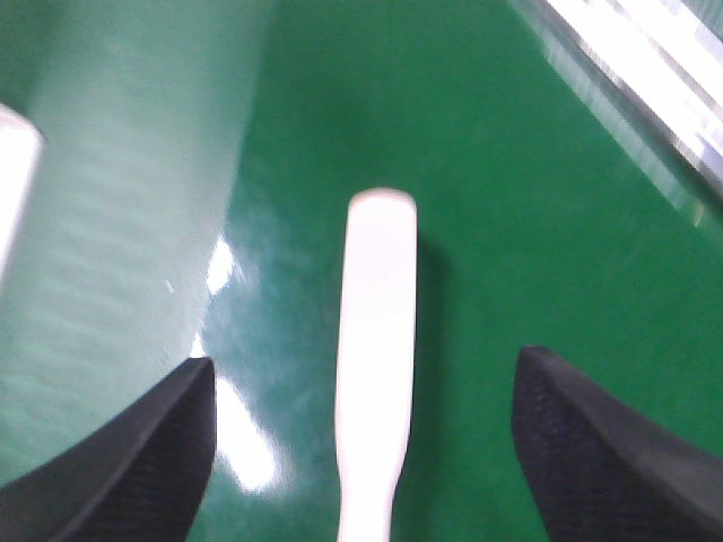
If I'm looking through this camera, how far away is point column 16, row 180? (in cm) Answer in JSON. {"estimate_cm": 39.3}
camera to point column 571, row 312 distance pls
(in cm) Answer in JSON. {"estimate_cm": 34.7}
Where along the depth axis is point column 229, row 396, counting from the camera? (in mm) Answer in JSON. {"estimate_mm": 338}
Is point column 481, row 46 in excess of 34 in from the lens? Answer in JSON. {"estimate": false}
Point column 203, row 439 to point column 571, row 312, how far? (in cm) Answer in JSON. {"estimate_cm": 28.7}
